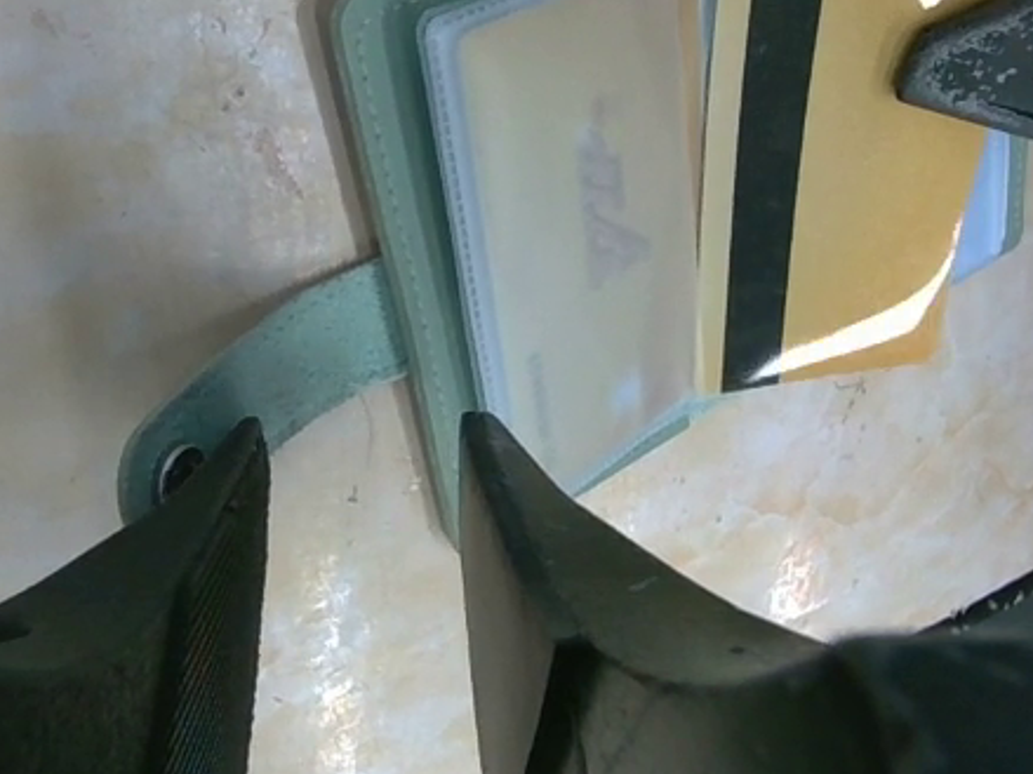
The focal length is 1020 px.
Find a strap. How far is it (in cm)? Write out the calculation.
Position in the image: (285, 379)
Edge pixels: (121, 465), (392, 308)
Size in pixels = sqrt((392 - 121)^2 + (465 - 308)^2) = 313 px
Actual size ≈ 4.9 cm
Depth = focal length * actual size / size in pixels = 1020 * 4.9 / 313 = 16.0 cm
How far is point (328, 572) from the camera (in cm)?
17.9
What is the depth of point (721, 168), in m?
0.186
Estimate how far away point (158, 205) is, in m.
0.143
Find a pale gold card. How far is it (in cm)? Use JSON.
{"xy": [580, 212], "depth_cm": 17.2}
